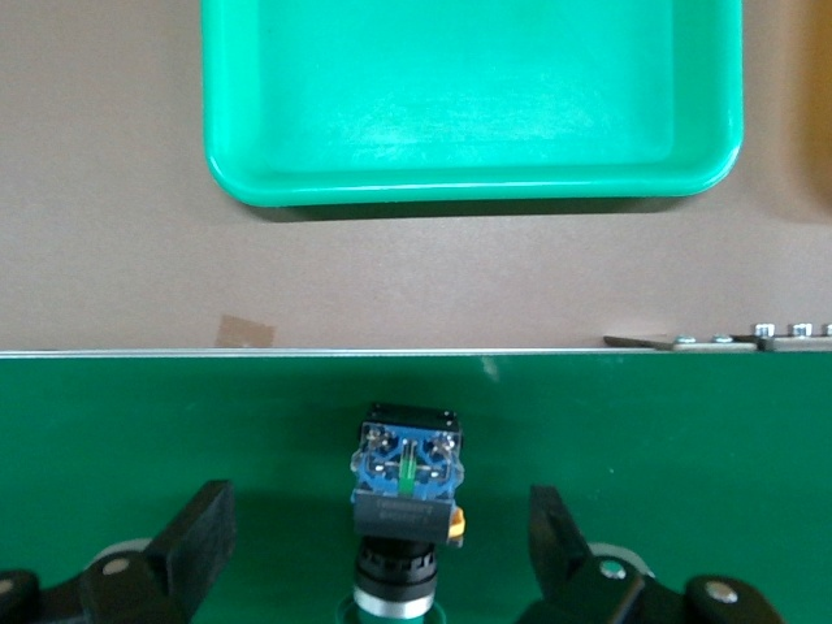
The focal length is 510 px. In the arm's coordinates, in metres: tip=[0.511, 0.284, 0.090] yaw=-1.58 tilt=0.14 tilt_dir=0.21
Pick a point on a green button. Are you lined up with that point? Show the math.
Green button: pixel (406, 484)
Where the gripper would land: (386, 497)
Error right in the image ≈ 0.008 m
Error up in the image ≈ 0.010 m
Image right, in the arm's axes = (cos(yaw), sin(yaw)) = (cos(-1.58), sin(-1.58)) = (-0.009, -1.000)
Image up, in the arm's axes = (-sin(yaw), cos(yaw)) = (1.000, -0.009)
Move = error right * image right + error up * image up = 0.008 * (-0.009, -1.000) + 0.010 * (1.000, -0.009) = (0.010, -0.008) m
Goal = tip + move = (0.511, 0.284) + (0.010, -0.008) = (0.521, 0.276) m
Distance to move = sqrt(0.010^2 + (-0.008)^2) = 0.013 m
Lined up (within 0.02 m)? 0.013 < 0.02, so yes
